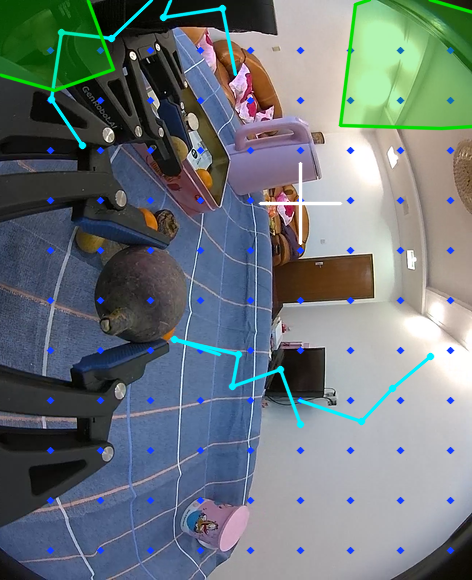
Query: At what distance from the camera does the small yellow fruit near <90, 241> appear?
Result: Around 14.8 centimeters
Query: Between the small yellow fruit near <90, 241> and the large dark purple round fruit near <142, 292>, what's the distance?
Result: Around 9.8 centimeters
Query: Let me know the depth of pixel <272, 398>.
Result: Around 157.0 centimeters
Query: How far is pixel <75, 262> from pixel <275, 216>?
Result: Around 311.7 centimeters
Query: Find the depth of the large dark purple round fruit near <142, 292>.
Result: Around 9.0 centimeters
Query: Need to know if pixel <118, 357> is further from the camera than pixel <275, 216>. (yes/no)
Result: No
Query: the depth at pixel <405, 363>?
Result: Around 153.1 centimeters
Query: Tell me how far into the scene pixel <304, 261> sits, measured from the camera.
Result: Around 411.6 centimeters
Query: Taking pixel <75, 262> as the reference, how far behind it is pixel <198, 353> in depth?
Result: Around 16.4 centimeters
